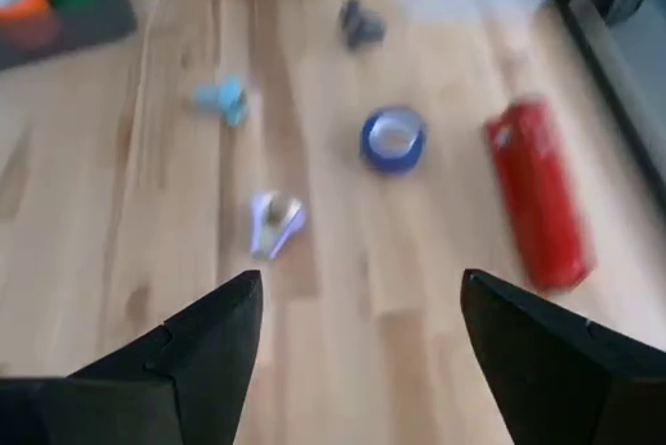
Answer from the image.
Check the distance from my fingertips to the red stapler at 541,194.
[A] 156 millimetres [B] 539 millimetres [C] 290 millimetres
[C]
How far is it, along the gripper's heading, from the fingertips to the purple tape roll at 395,136?
[A] 314 millimetres [B] 445 millimetres [C] 222 millimetres
[A]
Which way to the purple tape roll at 395,136 from the tool tip, left or right?
[A] left [B] right
[B]
